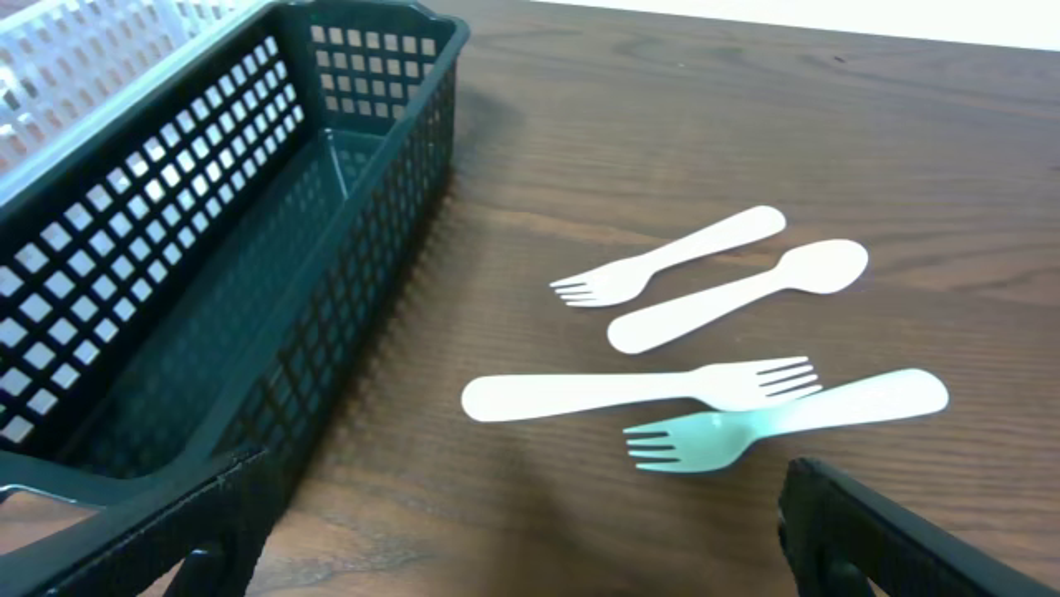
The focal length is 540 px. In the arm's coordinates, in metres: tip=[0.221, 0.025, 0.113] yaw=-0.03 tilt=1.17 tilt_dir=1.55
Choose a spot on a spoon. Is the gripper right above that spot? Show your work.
Spoon: at (819, 267)
Spot straight below the gripper: below the image
Offset right in the image ≈ 0.167 m
Offset up in the image ≈ 0.183 m
Image right, in the arm's axes = (cos(yaw), sin(yaw)) = (cos(-0.03), sin(-0.03)) = (1.000, -0.030)
Image up, in the arm's axes = (-sin(yaw), cos(yaw)) = (0.030, 1.000)
Move = offset right × image right + offset up × image up = 0.167 × (1.000, -0.030) + 0.183 × (0.030, 1.000) = (0.172, 0.178) m
New position = tip + move = (0.221, 0.025) + (0.172, 0.178) = (0.393, 0.203) m
Distance to move = √(0.172² + 0.178²) = 0.248 m
Lined up (within 0.02 m)? 0.248 ≥ 0.02, so no
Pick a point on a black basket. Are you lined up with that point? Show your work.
Black basket: at (207, 237)
Spot straight below the gripper: below the image
Offset right in the image ≈ -0.175 m
Offset up in the image ≈ 0.179 m
Image right, in the arm's axes = (cos(yaw), sin(yaw)) = (cos(-0.03), sin(-0.03)) = (1.000, -0.030)
Image up, in the arm's axes = (-sin(yaw), cos(yaw)) = (0.030, 1.000)
Move = offset right × image right + offset up × image up = -0.175 × (1.000, -0.030) + 0.179 × (0.030, 1.000) = (-0.170, 0.184) m
New position = tip + move = (0.221, 0.025) + (-0.170, 0.184) = (0.051, 0.209) m
Distance to move = √((-0.170)² + 0.184²) = 0.251 m
Lined up (within 0.02 m)? 0.251 ≥ 0.02, so no
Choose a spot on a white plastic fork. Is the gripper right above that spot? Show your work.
White plastic fork: at (608, 284)
Spot straight below the gripper: below the image
Offset right in the image ≈ 0.043 m
Offset up in the image ≈ 0.165 m
Image right, in the arm's axes = (cos(yaw), sin(yaw)) = (cos(-0.03), sin(-0.03)) = (1.000, -0.030)
Image up, in the arm's axes = (-sin(yaw), cos(yaw)) = (0.030, 1.000)
Move = offset right × image right + offset up × image up = 0.043 × (1.000, -0.030) + 0.165 × (0.030, 1.000) = (0.048, 0.164) m
New position = tip + move = (0.221, 0.025) + (0.048, 0.164) = (0.269, 0.189) m
Distance to move = √(0.048² + 0.164²) = 0.171 m
Lined up (within 0.02 m)? 0.171 ≥ 0.02, so no
